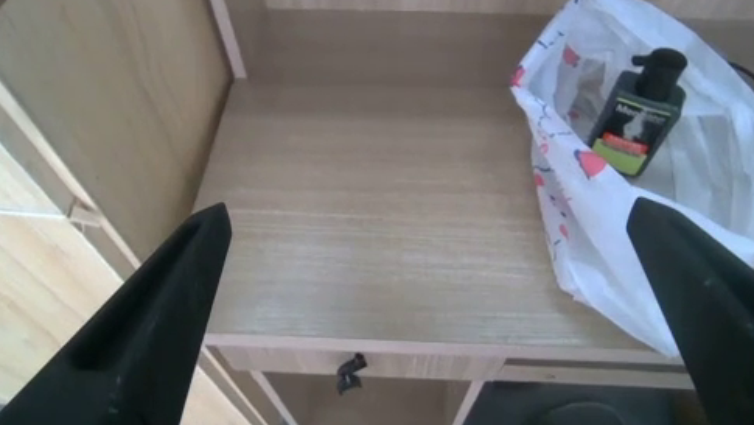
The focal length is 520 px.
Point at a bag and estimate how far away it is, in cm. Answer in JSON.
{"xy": [719, 172], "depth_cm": 49.7}
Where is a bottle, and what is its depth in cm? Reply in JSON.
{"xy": [639, 114], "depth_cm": 45.9}
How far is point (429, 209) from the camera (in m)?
0.501
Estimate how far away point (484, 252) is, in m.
0.474
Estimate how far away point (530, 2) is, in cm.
65.0
